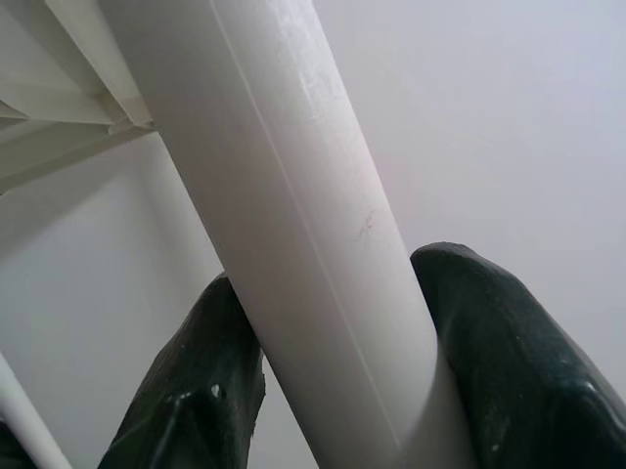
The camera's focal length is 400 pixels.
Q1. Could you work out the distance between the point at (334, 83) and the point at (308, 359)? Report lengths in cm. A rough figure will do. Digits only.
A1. 4

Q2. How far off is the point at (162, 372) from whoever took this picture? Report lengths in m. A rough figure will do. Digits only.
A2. 0.06

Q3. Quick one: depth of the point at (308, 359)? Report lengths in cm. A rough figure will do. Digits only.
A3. 6

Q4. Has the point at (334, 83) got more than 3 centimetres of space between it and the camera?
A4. Yes

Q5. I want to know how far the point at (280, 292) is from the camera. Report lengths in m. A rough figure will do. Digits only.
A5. 0.06

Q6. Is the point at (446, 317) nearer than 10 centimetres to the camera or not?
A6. Yes

